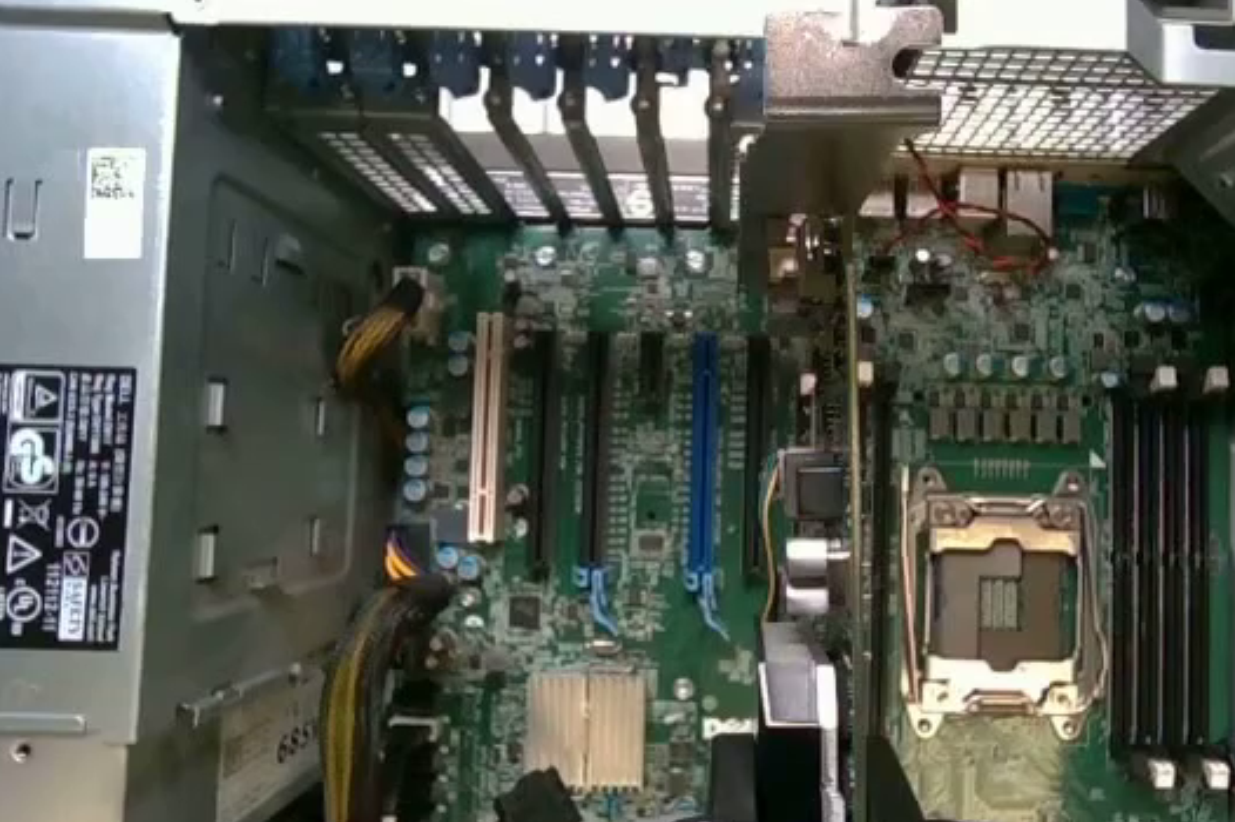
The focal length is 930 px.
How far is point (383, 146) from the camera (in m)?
0.278
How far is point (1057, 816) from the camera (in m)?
0.351
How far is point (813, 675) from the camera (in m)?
0.125
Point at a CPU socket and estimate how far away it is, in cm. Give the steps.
Position in the image: (1003, 635)
Endpoints: (1003, 496), (1003, 712)
Span in the image = 712 - 496 = 216 px
Real span ~ 8.2 cm
Depth = focal length * real span / span in the image = 930 * 8.2 / 216 = 35.3 cm
